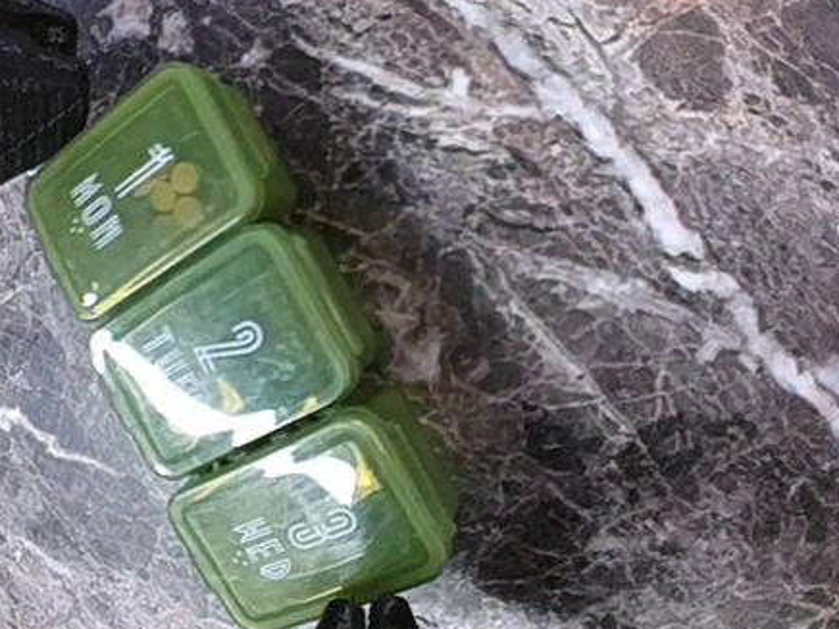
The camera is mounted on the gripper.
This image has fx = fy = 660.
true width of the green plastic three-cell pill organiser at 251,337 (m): 0.027
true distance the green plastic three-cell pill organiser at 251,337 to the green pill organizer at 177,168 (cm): 2.7
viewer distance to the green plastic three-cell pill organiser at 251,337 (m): 0.094
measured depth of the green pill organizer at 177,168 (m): 0.095
